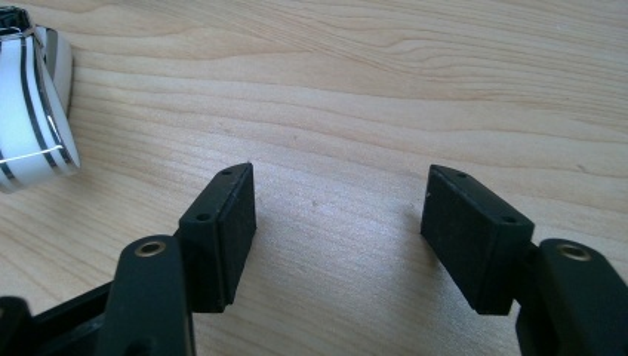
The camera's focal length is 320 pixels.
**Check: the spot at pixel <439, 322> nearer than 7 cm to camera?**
No.

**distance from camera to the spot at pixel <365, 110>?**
13.3 cm.

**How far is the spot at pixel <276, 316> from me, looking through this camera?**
9.5 cm.

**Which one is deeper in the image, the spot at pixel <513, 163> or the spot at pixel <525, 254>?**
The spot at pixel <513, 163>.

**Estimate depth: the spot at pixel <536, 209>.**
11.3 cm.

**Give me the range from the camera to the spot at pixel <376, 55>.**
14.9 cm.

